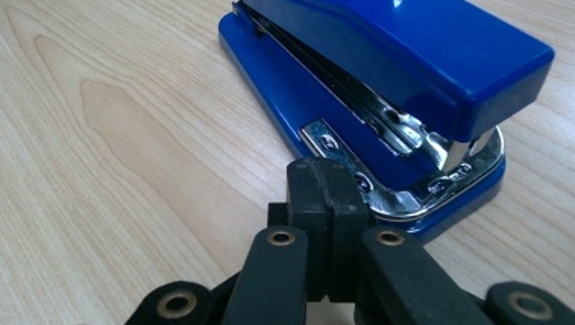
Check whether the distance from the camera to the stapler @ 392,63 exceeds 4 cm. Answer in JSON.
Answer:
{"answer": true}
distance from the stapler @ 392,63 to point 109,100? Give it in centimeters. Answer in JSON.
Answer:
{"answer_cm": 13.4}
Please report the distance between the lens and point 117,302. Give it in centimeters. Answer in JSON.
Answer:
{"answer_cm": 10.3}
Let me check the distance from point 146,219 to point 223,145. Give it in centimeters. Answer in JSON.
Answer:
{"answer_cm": 4.0}
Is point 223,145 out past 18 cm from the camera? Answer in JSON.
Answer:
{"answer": false}
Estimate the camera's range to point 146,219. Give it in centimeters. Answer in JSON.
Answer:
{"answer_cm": 11.8}
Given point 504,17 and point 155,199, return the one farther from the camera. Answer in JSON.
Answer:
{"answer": "point 504,17"}
